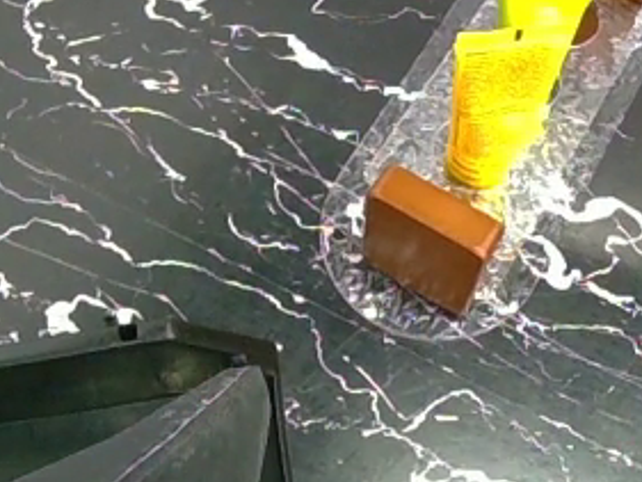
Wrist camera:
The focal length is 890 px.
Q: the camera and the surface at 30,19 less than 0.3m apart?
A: no
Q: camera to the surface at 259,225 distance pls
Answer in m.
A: 0.469m
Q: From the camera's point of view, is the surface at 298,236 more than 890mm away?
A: no
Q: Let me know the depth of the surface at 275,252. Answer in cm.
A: 46.3cm
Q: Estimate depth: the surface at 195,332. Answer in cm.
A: 37.6cm
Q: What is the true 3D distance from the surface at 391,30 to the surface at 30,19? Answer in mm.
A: 196mm
